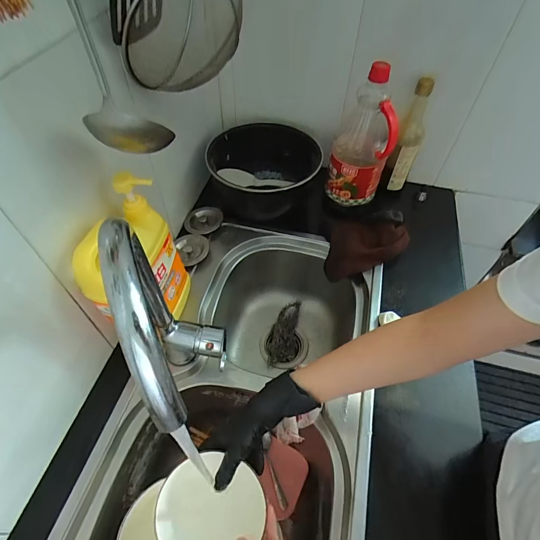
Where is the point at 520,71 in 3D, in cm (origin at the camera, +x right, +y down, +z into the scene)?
(46.6, -36.9, 64.2)

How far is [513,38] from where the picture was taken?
0.581 metres

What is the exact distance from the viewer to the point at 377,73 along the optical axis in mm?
576

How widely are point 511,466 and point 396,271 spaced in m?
0.363

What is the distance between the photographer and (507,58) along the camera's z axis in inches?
23.98

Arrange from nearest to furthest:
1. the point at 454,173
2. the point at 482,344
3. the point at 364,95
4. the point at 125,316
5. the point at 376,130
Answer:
the point at 125,316 < the point at 482,344 < the point at 364,95 < the point at 376,130 < the point at 454,173

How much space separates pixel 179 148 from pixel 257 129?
17.5 centimetres

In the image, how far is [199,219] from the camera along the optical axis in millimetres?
733

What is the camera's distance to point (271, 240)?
2.368 feet

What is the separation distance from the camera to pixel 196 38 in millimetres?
652

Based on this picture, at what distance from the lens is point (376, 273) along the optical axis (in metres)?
0.663

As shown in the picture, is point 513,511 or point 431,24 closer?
point 513,511

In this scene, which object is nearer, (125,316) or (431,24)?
(125,316)

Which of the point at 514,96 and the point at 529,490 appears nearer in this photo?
the point at 529,490

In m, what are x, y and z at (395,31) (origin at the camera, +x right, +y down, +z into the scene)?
(0.274, -0.519, 0.750)

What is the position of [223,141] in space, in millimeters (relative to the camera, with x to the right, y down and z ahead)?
(-99, -273, 735)

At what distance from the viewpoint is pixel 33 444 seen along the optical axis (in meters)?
0.460

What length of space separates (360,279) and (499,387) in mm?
288

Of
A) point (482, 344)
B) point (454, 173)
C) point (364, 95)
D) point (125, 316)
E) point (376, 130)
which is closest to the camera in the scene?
point (125, 316)

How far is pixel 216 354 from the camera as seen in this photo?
0.494 meters

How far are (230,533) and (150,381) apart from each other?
32.3 centimetres

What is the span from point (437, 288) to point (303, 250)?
26.8 centimetres

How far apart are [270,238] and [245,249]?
61mm
